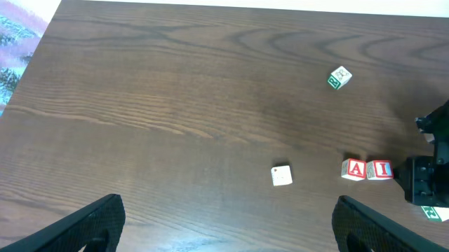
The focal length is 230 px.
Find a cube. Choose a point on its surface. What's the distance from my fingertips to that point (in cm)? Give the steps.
Where the fingertips would meet: at (224, 206), depth ≈ 9.5 cm
Cube: at (354, 166), depth ≈ 39.3 cm
Forward = object depth − fingertip depth = 39.3 − 9.5 = 29.8 cm
Right of the fingertips ≈ 22.3 cm
Down from the fingertips ≈ 3.7 cm
Total distance = √(forward² + right² + down²) = √(29.8² + 22.3² + 3.7²) = 37.4 cm
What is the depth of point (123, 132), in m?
0.49
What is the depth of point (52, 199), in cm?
45.5
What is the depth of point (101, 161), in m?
0.47
